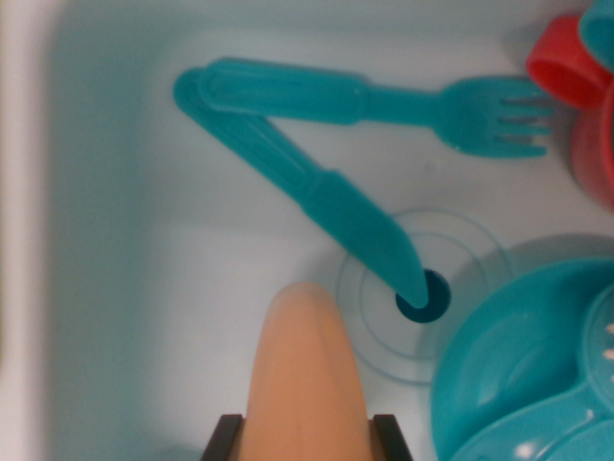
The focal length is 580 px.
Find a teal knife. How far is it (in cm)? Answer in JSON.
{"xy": [317, 197], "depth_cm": 19.1}
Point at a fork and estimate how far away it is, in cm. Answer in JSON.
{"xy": [460, 110], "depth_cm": 18.5}
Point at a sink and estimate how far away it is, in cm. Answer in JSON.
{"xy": [115, 240], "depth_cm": 17.2}
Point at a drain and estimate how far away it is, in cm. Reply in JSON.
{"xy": [436, 303], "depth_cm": 19.6}
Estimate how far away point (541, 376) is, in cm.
18.0
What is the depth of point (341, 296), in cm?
19.6
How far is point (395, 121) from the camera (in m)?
0.188
